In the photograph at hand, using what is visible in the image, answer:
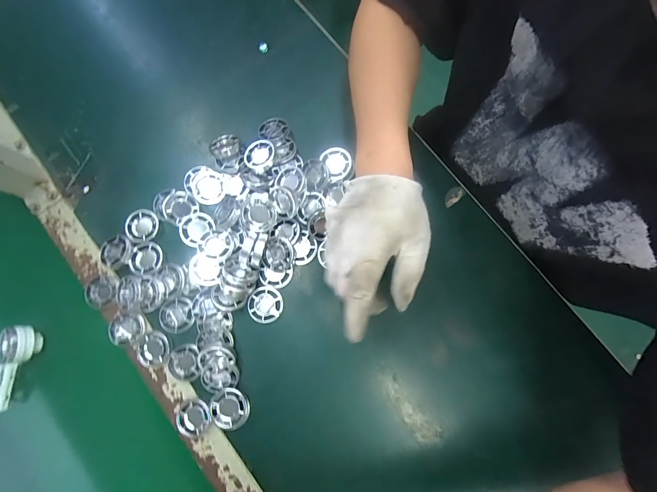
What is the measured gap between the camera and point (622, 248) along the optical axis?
10.76 inches

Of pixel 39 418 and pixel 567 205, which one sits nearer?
pixel 567 205

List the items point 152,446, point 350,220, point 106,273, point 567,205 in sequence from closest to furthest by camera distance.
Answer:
point 350,220, point 567,205, point 106,273, point 152,446

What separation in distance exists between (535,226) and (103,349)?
0.579m

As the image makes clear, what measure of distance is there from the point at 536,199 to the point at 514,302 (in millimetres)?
123

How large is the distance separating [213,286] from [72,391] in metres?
0.241

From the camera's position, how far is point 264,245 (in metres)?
0.345

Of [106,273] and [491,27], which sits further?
[106,273]

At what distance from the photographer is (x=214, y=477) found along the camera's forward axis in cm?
34.4

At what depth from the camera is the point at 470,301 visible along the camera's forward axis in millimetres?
374

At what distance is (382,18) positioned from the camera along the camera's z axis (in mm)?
354

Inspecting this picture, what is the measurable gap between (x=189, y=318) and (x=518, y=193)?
419mm

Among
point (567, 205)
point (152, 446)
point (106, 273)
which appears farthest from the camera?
point (152, 446)

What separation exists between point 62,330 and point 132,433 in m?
0.160

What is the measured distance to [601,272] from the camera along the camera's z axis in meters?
0.304

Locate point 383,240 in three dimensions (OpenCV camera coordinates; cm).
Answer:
(4.5, -0.5, 25.7)

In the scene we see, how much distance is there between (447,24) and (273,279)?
0.330m

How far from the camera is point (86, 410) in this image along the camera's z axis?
397mm

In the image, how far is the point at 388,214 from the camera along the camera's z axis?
0.869 feet

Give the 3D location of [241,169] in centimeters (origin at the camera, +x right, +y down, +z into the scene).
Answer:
(-10.5, -9.2, 37.9)

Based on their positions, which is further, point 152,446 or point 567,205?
point 152,446

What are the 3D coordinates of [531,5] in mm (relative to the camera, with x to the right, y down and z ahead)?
(166, -196, 256)

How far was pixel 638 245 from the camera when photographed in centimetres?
25.9
